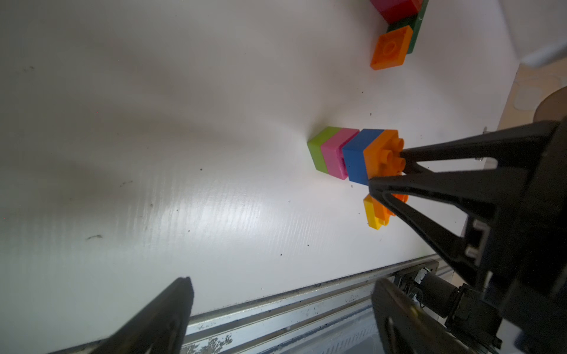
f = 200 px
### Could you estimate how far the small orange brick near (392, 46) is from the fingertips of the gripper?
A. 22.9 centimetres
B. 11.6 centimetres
A

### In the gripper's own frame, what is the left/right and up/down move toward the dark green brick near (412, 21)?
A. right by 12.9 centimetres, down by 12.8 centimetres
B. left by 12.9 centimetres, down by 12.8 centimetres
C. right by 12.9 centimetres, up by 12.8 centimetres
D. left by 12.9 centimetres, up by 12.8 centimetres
C

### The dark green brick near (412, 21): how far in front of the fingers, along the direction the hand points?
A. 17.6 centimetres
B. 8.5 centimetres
A

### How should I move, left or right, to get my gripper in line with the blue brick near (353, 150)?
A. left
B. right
B

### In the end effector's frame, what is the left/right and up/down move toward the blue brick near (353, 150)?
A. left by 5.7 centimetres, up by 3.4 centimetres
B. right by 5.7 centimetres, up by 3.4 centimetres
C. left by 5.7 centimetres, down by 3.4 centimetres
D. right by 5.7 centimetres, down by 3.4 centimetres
B

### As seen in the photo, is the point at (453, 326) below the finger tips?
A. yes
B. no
A

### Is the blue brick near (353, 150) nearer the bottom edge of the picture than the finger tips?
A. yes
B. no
B

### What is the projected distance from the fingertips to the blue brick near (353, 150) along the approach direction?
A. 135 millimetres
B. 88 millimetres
B

